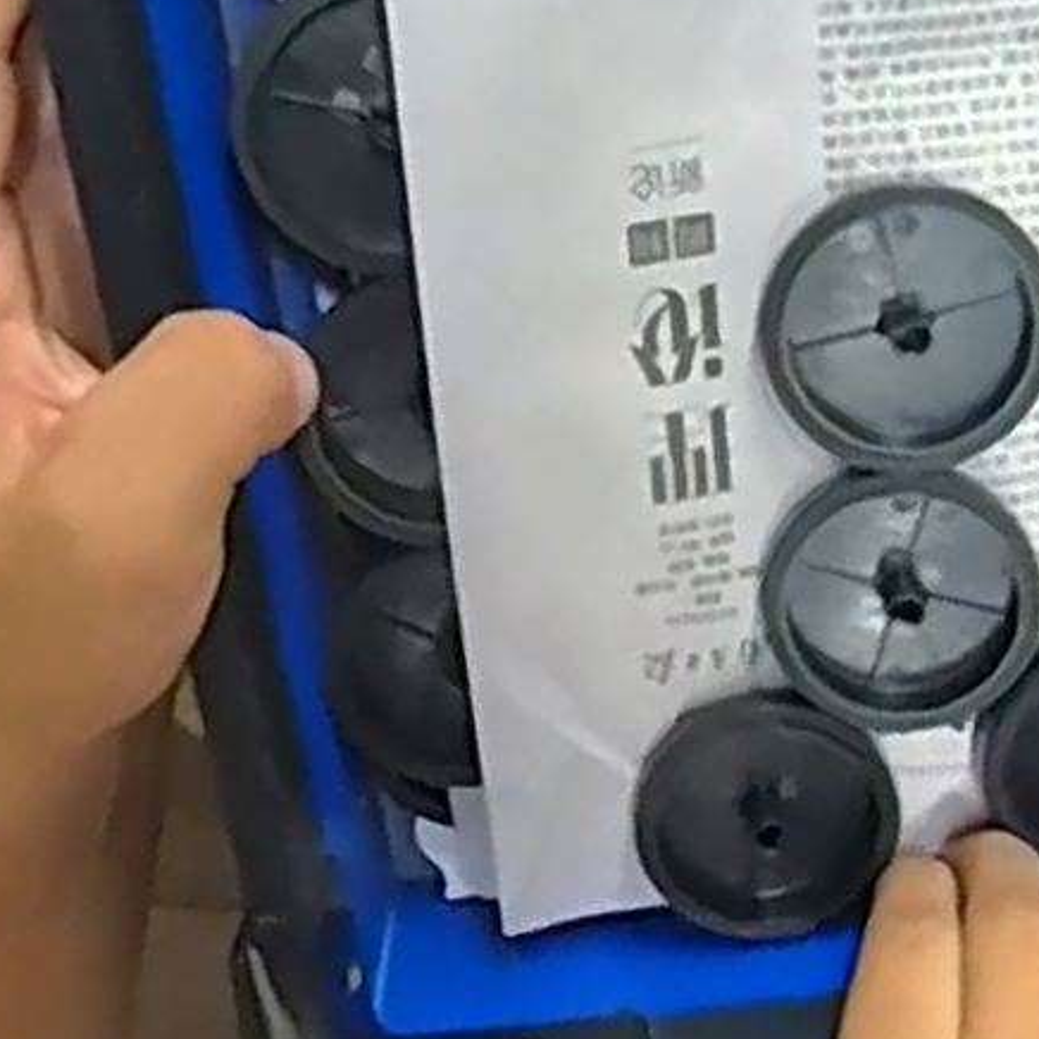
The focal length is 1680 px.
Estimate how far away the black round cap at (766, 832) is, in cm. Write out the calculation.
Edges: (632, 816), (900, 816)
Physical size ≈ 5.5 cm
Apparent size = 900 - 632 = 268 px
Depth = focal length × physical size / apparent size = 1680 × 5.5 / 268 = 34.5 cm
